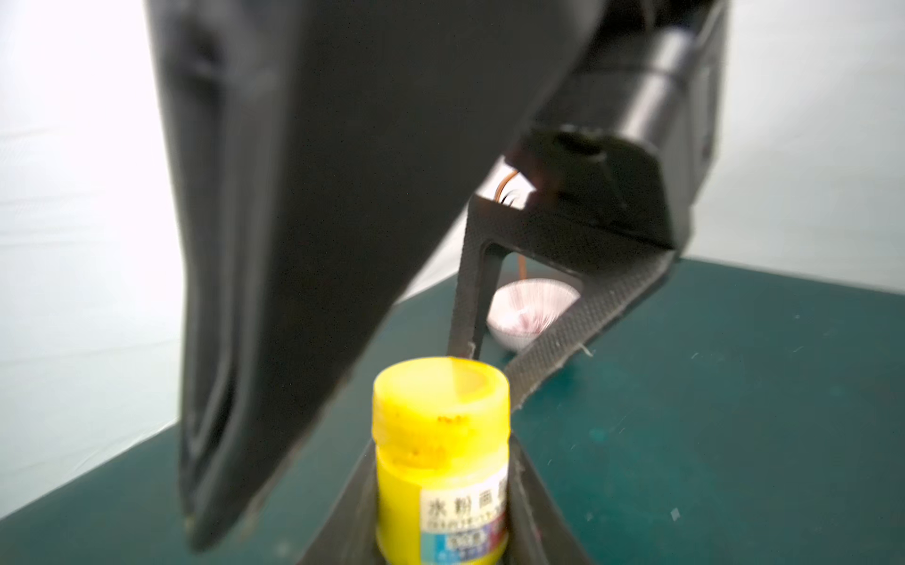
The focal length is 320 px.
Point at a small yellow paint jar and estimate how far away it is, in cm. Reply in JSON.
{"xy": [441, 399], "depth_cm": 7.2}
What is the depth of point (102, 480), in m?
0.347
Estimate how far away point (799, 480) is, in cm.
22.1
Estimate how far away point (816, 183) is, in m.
0.404
